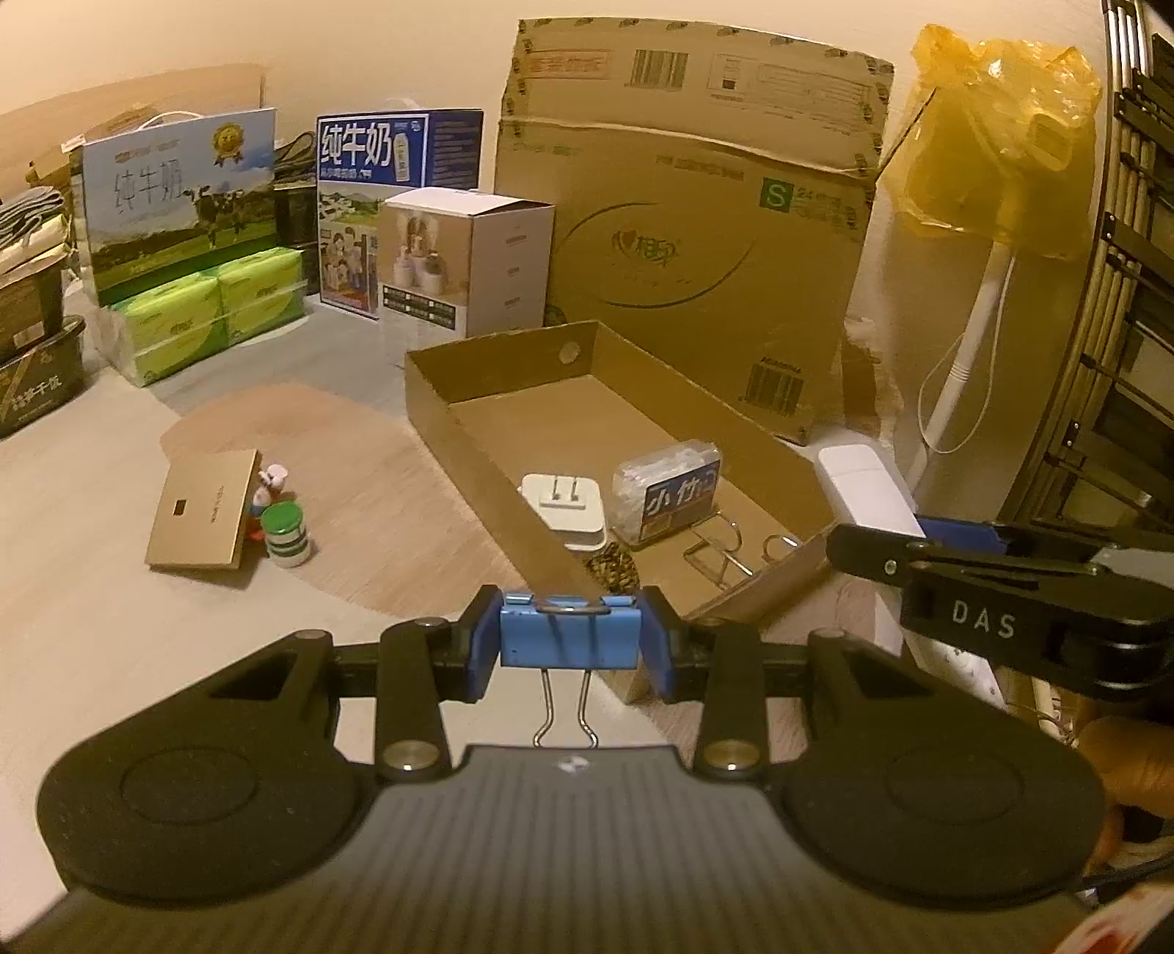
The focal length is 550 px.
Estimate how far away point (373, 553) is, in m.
0.351
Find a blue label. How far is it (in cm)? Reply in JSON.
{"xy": [673, 497], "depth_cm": 37.7}
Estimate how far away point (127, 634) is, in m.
0.251
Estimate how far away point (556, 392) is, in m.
0.552
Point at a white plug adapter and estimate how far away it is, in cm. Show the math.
Location: (564, 505)
Opposite edges: (546, 474), (606, 546)
Span in the image = √((606 - 546)² + (546 - 474)²) = 94 px
Physical span ≈ 6.8 cm
Distance = focal length × physical span / span in the image = 550 × 6.8 / 94 = 39.8 cm
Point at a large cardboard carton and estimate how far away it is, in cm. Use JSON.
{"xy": [689, 241], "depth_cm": 48.6}
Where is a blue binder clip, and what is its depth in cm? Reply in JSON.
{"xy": [570, 638], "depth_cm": 13.1}
